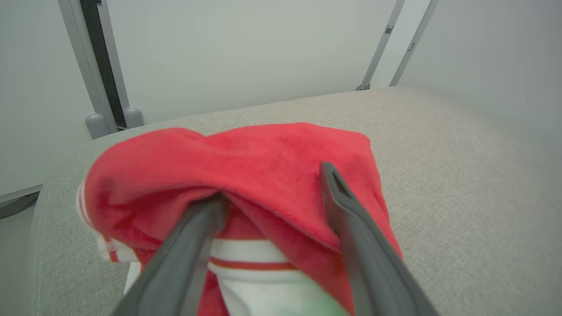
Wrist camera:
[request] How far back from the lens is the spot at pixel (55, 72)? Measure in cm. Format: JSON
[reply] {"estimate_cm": 40}
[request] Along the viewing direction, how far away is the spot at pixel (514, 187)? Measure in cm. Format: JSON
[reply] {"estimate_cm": 33}
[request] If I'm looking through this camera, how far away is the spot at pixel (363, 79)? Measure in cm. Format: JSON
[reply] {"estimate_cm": 107}
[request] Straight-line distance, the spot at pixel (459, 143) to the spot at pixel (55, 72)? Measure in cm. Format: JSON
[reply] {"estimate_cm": 80}
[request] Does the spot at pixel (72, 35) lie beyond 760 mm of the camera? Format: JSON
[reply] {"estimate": false}
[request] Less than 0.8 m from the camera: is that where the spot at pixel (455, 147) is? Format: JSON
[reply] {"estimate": true}
